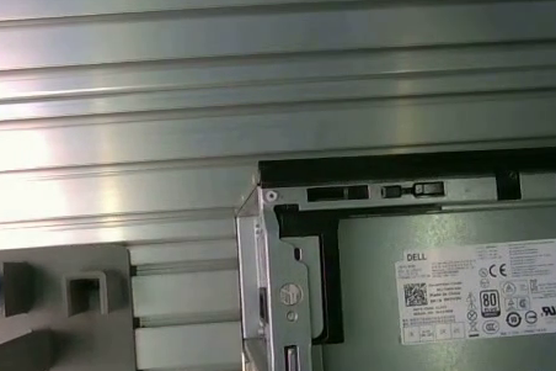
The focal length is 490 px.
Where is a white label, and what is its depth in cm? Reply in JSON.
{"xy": [486, 290], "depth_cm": 21.8}
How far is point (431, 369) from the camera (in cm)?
21.6
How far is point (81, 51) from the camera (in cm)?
37.8
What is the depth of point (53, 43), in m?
0.378
